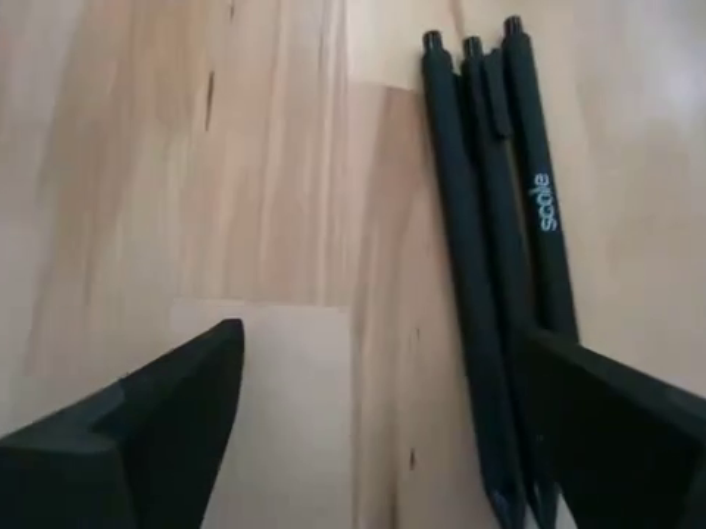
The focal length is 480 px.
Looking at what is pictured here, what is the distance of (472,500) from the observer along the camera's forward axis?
4.51 inches

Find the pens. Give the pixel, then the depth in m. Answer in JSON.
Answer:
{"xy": [500, 252], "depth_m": 0.134}

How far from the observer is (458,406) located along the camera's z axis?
121 millimetres

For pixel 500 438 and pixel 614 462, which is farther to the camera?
pixel 500 438

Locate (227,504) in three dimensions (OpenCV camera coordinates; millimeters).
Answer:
(-26, 51, 99)

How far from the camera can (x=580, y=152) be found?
0.163 metres

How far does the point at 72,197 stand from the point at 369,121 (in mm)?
82

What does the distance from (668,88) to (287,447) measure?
7.63 inches

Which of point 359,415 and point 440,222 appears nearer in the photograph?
point 359,415

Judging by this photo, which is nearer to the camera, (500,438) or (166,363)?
(166,363)

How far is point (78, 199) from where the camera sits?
110 millimetres

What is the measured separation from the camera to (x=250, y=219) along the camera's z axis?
121mm

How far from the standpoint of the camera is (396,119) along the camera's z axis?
14.5 centimetres

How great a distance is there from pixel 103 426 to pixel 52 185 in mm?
74

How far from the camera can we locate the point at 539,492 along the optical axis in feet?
0.378

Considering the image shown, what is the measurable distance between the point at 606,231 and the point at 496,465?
85 millimetres

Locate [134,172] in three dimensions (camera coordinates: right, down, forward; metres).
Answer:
(-0.054, -0.023, 0.116)

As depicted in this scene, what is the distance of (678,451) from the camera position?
0.202 ft
